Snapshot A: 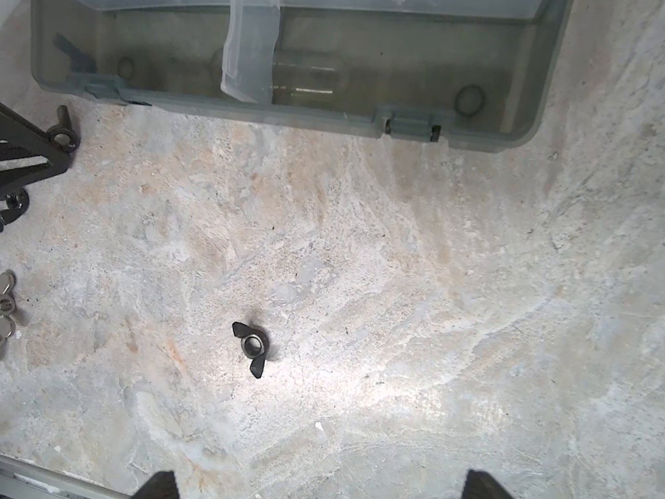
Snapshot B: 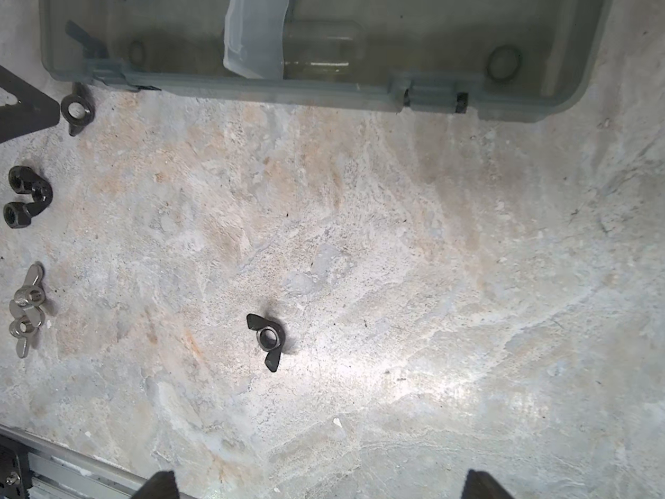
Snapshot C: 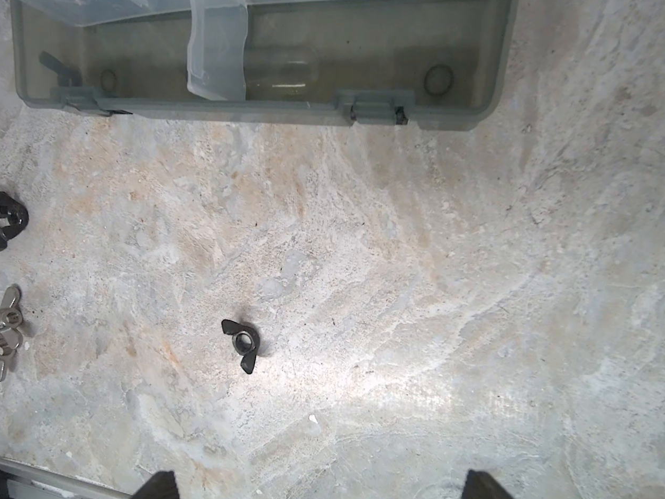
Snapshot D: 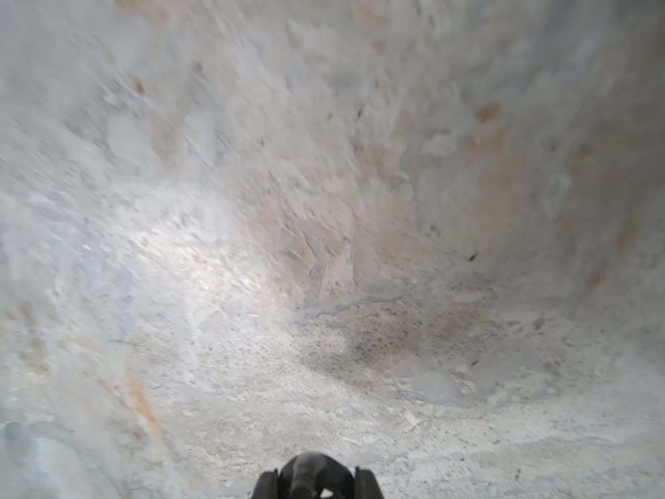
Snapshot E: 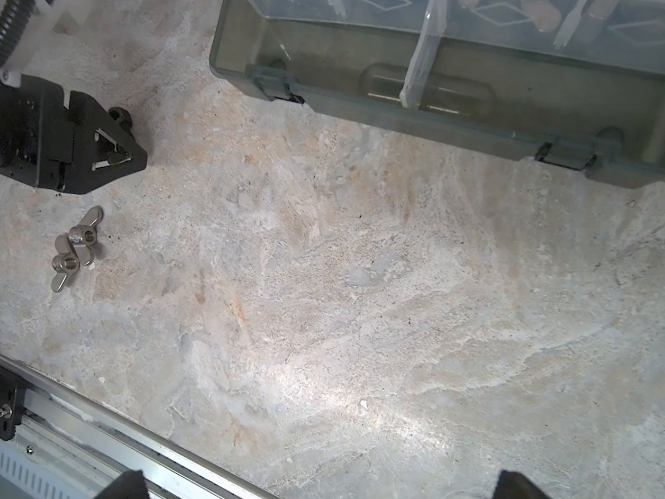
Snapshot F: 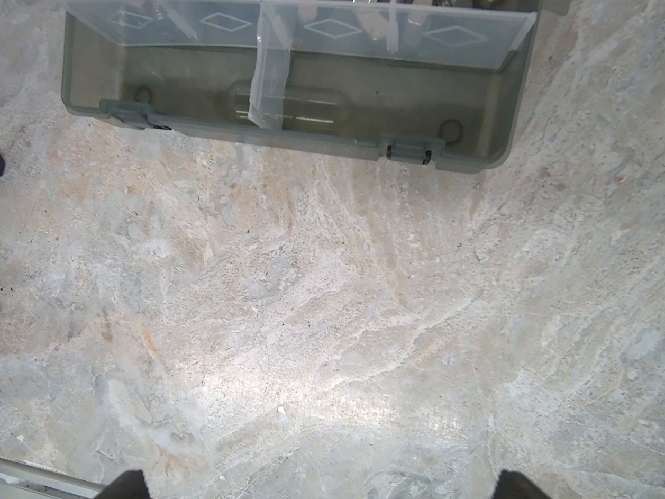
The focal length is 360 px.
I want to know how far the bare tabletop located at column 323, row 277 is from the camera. 273 millimeters.
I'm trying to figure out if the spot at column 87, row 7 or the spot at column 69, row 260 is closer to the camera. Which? The spot at column 87, row 7.
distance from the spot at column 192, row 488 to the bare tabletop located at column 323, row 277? 213 millimeters.
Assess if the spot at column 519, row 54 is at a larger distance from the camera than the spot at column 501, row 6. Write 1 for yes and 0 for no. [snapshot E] 1
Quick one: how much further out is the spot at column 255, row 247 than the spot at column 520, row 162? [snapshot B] 59 millimeters.
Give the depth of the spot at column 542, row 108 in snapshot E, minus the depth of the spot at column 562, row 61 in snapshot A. 47 millimeters.
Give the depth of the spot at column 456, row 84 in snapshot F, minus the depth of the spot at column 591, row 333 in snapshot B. 70 millimeters.
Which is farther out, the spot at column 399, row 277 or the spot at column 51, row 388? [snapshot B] The spot at column 51, row 388.
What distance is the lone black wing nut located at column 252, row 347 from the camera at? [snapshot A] 255 millimeters.
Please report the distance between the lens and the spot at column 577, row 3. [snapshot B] 176 millimeters.
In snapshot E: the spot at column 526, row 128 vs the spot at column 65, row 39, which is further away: The spot at column 65, row 39.
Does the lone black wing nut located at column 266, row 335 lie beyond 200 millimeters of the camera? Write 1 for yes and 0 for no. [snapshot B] 1
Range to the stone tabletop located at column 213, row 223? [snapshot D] 108 millimeters.
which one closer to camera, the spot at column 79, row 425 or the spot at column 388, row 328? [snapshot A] The spot at column 388, row 328.
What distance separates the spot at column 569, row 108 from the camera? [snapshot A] 201 millimeters.
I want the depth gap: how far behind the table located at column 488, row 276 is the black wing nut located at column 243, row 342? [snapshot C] 49 millimeters.
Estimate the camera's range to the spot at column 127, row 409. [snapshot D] 133 millimeters.
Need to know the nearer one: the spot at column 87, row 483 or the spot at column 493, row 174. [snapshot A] The spot at column 493, row 174.
